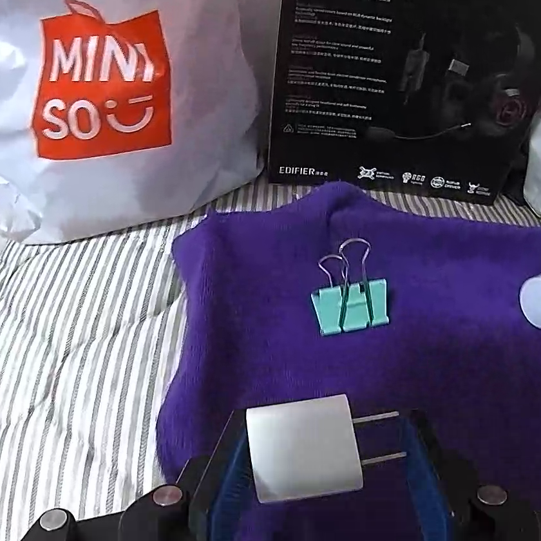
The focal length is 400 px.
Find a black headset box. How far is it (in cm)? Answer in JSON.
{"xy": [426, 60], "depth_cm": 22.7}
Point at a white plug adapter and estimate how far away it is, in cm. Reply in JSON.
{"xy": [303, 449], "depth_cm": 9.8}
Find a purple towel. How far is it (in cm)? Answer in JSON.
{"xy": [464, 382], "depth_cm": 21.9}
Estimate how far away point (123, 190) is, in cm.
21.8
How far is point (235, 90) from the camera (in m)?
0.22
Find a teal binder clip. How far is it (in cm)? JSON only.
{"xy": [351, 308], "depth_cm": 22.4}
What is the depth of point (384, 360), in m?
0.22
